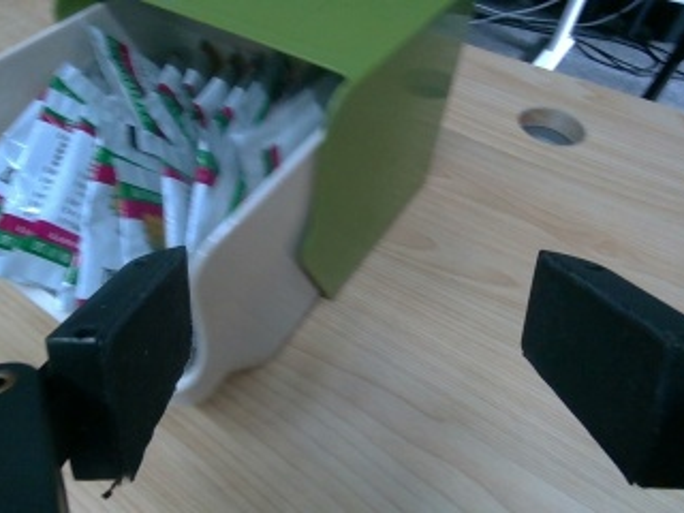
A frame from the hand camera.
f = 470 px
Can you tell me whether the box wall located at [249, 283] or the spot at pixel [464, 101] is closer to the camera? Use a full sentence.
Of the box wall located at [249, 283] and the spot at pixel [464, 101], nearest the camera position is the box wall located at [249, 283].
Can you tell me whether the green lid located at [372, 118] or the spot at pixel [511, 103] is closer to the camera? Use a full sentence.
Of the green lid located at [372, 118] and the spot at pixel [511, 103], nearest the camera position is the green lid located at [372, 118].
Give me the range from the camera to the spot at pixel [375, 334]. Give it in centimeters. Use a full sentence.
From where the picture was taken, the spot at pixel [375, 334] is about 24.0 centimeters away.
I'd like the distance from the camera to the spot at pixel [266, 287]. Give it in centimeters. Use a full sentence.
In this image, the depth of the spot at pixel [266, 287] is roughly 17.7 centimeters.
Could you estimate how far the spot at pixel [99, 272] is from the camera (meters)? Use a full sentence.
The spot at pixel [99, 272] is at a depth of 0.161 meters.
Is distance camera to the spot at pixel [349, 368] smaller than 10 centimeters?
No.
